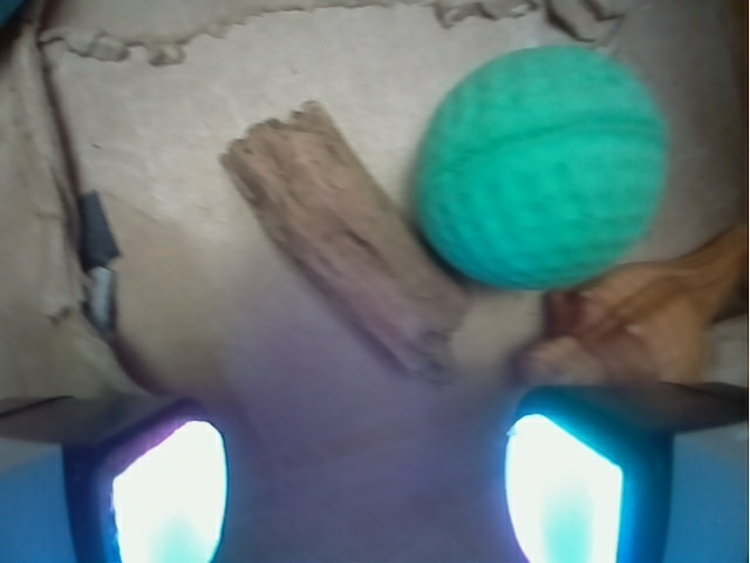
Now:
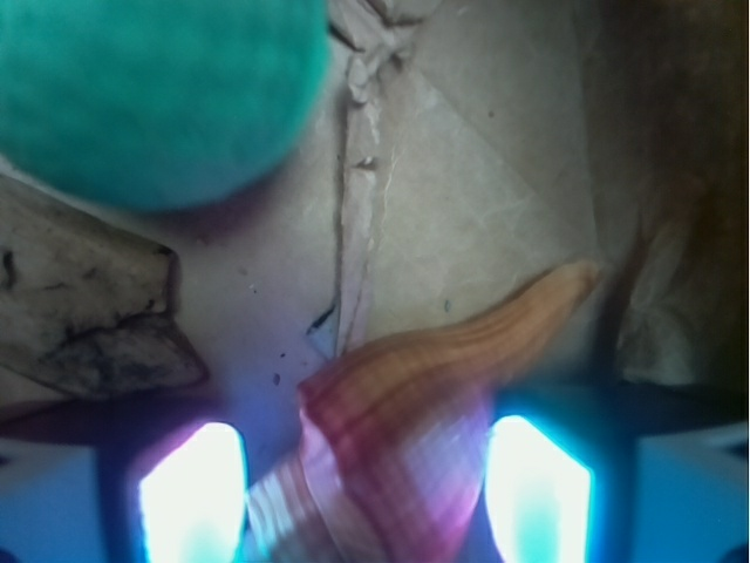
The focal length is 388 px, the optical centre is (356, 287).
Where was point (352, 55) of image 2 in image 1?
[574, 46]
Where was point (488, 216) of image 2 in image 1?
[672, 166]
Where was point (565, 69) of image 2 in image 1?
[720, 55]
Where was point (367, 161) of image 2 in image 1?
hidden
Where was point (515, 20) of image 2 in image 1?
[683, 18]
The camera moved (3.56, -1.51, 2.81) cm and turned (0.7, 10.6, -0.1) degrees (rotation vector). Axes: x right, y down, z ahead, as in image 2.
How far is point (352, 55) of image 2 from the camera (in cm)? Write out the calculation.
In image 1: (574, 46)
Lens distortion: too large to triangulate
Depth by eye ≈ 6.6 cm
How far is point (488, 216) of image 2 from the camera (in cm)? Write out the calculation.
In image 1: (672, 166)
Lens distortion: too large to triangulate
Depth by eye ≈ 7.7 cm
